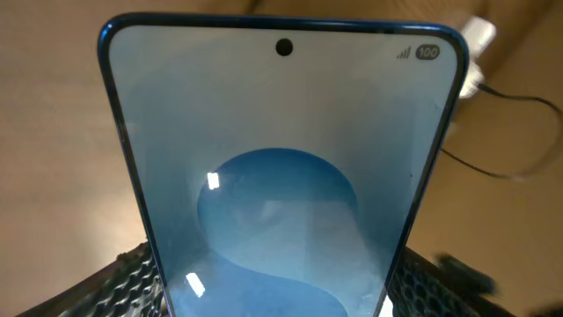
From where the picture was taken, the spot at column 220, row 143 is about 7.3 cm away.
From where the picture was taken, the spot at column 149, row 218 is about 8.0 cm away.
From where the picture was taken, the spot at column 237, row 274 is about 9.3 cm away.
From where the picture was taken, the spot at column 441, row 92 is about 6.4 cm away.
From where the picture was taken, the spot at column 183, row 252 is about 8.6 cm away.
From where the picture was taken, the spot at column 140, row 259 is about 8.3 cm away.
